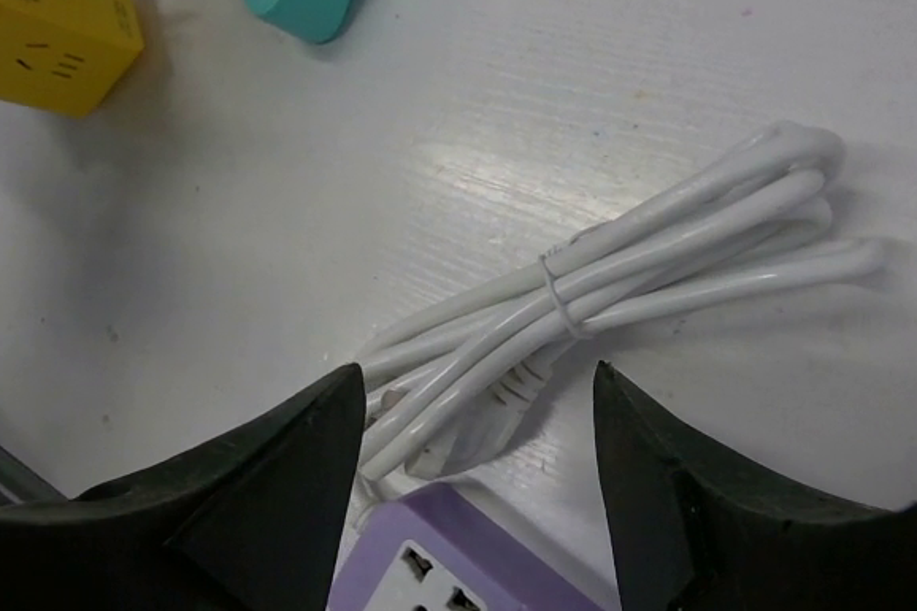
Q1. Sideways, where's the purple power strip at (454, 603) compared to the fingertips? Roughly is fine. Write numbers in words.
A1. Eight millimetres left.

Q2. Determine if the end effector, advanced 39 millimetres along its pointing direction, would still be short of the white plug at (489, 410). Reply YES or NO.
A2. NO.

